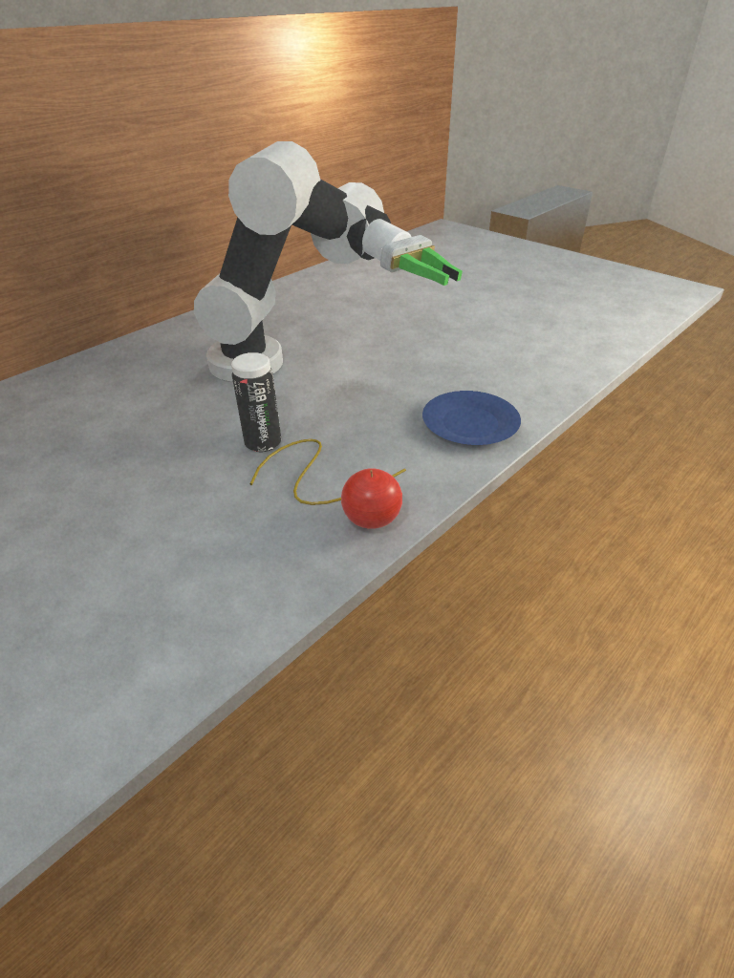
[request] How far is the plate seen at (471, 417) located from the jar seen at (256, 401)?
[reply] Roughly 367 mm
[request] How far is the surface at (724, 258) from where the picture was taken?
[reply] Roughly 3267 mm
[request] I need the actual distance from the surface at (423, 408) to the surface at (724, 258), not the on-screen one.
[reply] Roughly 3168 mm
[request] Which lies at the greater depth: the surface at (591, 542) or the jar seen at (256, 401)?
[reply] The surface at (591, 542)
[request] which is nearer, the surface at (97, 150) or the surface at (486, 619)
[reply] The surface at (97, 150)
